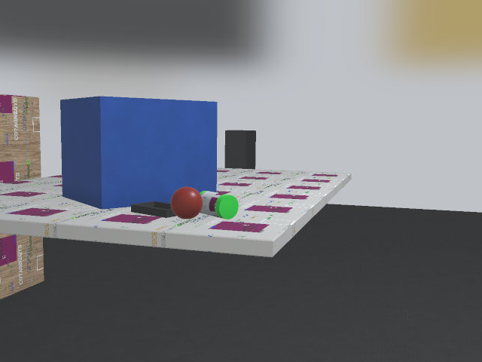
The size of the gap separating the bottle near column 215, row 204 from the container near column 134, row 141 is 13.7 cm.
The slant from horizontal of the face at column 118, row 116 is 90 degrees.
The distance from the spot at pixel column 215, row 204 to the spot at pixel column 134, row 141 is 28.2 cm.
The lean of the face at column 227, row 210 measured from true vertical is 0 degrees.
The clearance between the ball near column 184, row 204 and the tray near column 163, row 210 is 1.1 cm.
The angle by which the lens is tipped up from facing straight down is 84 degrees.
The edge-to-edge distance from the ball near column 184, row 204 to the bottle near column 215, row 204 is 1.1 cm.
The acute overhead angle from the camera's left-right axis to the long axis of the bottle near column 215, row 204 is 51 degrees.
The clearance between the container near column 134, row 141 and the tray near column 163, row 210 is 5.2 cm.
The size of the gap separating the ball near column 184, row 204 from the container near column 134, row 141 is 17.9 cm.
